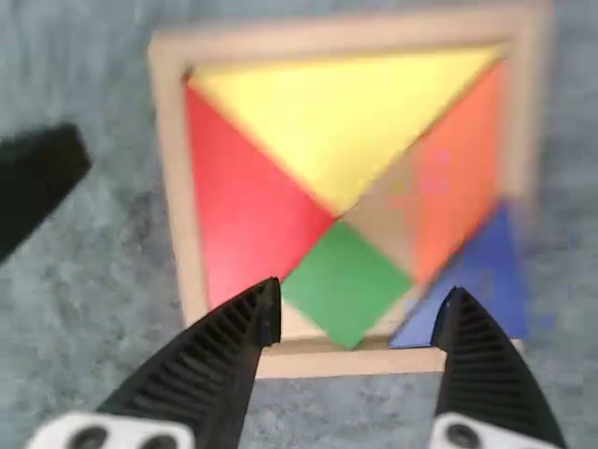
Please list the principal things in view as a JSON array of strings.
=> ["wooden tray", "yellow triangle", "red triangle", "green square", "orange parallelogram", "blue triangle", "black gripper fingers", "grey surface"]
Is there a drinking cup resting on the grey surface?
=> No, there is not.
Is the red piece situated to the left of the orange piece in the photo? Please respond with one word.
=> Yes
Depth to the surface at x=122, y=116, please. Roughly is fine.
=> 15 cm.
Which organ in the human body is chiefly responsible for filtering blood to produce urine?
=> The kidney
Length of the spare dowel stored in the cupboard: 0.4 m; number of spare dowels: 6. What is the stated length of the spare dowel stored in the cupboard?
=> 0.4 m
